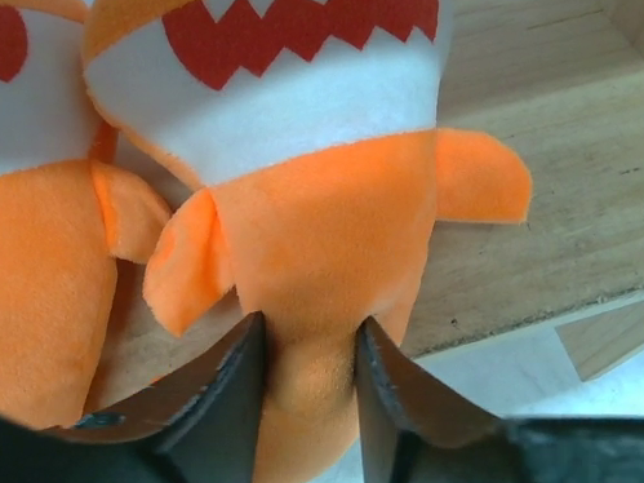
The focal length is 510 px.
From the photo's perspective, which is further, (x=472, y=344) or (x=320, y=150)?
(x=472, y=344)

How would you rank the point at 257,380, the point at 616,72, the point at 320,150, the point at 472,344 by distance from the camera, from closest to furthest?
the point at 257,380
the point at 320,150
the point at 472,344
the point at 616,72

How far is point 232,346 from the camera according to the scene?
0.111 meters

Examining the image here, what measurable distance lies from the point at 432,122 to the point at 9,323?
13.6 cm

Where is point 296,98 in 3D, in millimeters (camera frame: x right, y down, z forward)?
(-7, -39, 142)

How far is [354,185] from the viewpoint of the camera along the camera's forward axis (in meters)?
0.141

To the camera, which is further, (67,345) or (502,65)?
(502,65)

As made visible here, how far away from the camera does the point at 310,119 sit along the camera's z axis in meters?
0.143

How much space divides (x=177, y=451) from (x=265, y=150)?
0.098m

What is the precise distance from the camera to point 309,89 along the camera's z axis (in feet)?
0.465

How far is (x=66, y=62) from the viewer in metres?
0.170

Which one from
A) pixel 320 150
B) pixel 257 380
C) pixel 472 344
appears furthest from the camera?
pixel 472 344

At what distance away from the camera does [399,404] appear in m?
0.080

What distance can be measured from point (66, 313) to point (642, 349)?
32.4cm

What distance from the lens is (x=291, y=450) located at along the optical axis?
141 millimetres

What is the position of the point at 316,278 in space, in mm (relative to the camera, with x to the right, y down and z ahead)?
(-1, 10, 140)

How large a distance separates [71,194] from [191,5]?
0.226 feet

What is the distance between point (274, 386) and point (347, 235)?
0.152 ft

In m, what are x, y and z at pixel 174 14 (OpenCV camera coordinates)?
(-0.039, -0.061, 0.139)

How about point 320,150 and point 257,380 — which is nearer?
point 257,380

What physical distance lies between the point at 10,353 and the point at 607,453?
0.153 metres

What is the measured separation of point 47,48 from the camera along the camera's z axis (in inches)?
6.52

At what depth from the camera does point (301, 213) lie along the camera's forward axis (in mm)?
141
